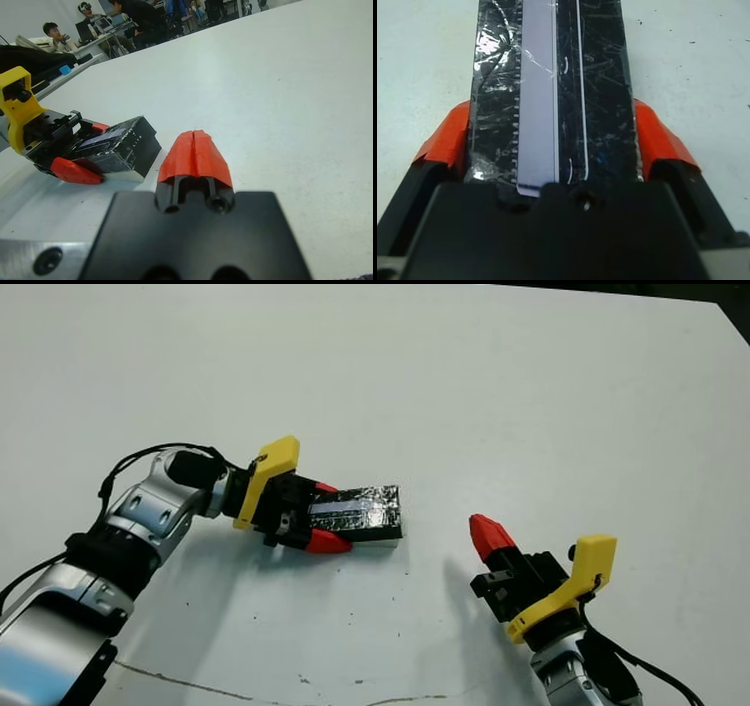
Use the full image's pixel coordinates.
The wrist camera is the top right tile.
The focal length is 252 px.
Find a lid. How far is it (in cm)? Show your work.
Location: (550, 59)
Edge pixels: (473, 74), (628, 76)
Size in the image = √((628 − 473)² + (76 − 74)²) = 155 px
Real size ≈ 6.3 cm
Depth = focal length × real size / size in the image = 252 × 6.3 / 155 = 10.2 cm
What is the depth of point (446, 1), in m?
0.169
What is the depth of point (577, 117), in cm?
9.6
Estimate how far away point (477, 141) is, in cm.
9.3
